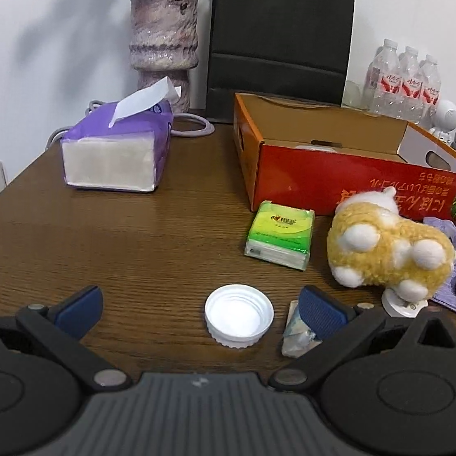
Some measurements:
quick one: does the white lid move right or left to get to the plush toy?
right
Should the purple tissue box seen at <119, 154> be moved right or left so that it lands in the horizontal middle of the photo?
right
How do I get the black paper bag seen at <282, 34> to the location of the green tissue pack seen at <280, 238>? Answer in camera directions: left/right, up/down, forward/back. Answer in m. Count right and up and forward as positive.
(-0.082, -0.333, -0.236)
